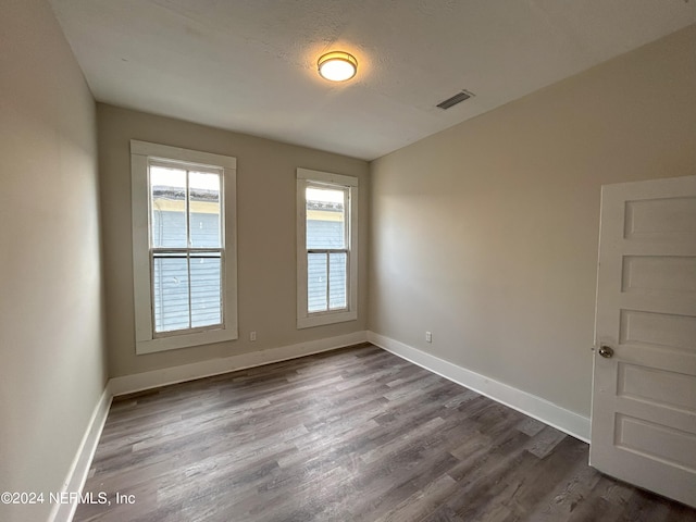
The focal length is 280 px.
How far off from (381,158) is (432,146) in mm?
935

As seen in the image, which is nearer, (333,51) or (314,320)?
(333,51)

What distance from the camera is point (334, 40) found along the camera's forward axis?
5.88 feet

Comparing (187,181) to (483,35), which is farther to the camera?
(187,181)

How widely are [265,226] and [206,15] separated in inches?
83.2

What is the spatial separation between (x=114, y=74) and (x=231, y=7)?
128cm

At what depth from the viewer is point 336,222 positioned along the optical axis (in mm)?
4105

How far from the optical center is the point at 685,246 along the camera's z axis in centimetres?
155

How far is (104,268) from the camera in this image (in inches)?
103

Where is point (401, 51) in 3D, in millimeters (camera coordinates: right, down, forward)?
(364, -1414, 1879)

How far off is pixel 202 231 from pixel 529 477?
354 centimetres

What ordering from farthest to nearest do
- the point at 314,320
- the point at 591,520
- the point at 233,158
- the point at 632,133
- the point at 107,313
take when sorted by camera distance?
the point at 314,320, the point at 233,158, the point at 107,313, the point at 632,133, the point at 591,520

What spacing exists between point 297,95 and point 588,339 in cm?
307

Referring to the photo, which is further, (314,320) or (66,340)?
(314,320)

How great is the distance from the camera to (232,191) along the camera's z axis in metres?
3.20

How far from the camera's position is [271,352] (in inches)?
140

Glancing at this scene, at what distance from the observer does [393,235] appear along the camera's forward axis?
389cm

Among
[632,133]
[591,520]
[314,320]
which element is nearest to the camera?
[591,520]

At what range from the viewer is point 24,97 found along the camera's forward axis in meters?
1.21

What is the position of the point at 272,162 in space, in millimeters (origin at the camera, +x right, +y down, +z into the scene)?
(-943, -1228, 3473)

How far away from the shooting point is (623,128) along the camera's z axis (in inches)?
75.7

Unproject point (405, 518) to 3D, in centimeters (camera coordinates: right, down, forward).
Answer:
(31, 139, 150)

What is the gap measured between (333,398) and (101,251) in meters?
2.55
